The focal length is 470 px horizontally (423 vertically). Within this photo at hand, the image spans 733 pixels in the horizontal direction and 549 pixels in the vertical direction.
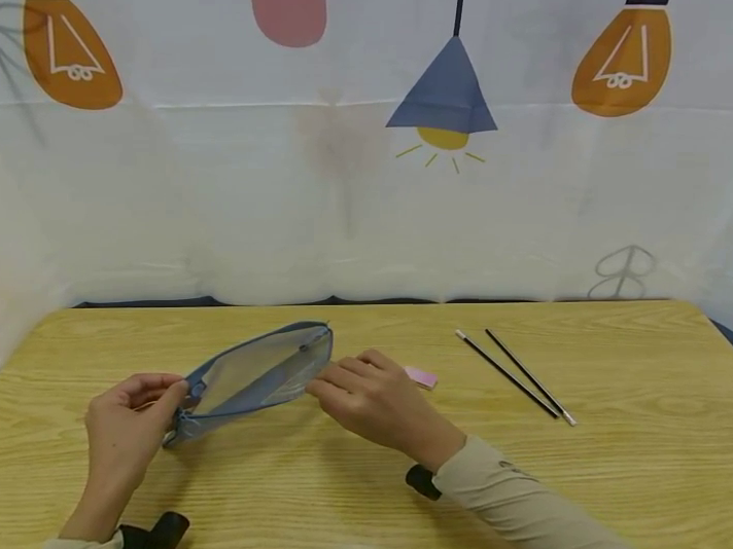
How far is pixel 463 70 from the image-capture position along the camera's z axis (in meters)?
0.525

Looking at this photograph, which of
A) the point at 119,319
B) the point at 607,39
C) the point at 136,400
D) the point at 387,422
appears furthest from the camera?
the point at 119,319

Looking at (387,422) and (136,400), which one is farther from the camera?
(136,400)

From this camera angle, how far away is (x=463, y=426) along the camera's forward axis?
54.2 cm

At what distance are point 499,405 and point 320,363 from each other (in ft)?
0.746

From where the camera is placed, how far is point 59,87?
1.804 feet

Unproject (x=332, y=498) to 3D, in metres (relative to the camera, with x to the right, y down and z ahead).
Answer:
(-0.035, 0.259, 0.478)

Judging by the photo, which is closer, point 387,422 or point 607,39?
point 387,422

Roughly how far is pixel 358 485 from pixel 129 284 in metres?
0.487

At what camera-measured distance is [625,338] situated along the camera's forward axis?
0.660 m

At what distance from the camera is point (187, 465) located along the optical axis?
50.9 cm

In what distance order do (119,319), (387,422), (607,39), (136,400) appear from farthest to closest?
(119,319), (607,39), (136,400), (387,422)

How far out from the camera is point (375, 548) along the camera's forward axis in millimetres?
431

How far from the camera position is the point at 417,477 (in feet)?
1.468

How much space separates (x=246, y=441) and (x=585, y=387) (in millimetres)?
421

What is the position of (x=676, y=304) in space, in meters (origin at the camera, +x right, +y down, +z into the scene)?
(0.481, 0.052, 0.716)

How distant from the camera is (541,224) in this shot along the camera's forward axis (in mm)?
667

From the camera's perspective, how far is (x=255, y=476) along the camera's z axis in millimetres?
499

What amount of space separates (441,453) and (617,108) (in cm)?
48.4

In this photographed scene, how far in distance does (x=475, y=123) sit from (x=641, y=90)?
192mm

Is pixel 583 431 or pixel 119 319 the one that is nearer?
pixel 583 431

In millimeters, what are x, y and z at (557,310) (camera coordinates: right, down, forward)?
(297, 62, 723)

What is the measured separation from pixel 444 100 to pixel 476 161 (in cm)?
9.3
